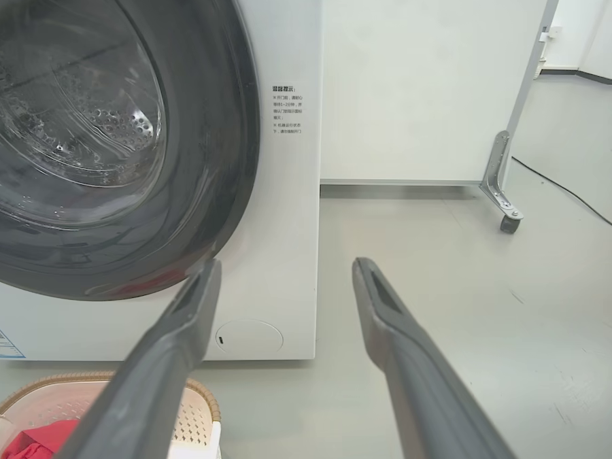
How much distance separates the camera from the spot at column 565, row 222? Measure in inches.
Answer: 40.0
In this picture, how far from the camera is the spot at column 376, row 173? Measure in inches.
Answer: 41.6
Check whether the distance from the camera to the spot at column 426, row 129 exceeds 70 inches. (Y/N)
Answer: N
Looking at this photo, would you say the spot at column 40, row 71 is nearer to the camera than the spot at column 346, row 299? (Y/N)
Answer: Y
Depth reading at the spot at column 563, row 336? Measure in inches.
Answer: 25.7
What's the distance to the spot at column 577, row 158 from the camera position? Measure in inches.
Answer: 56.0
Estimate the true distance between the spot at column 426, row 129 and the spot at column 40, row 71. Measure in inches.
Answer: 35.2
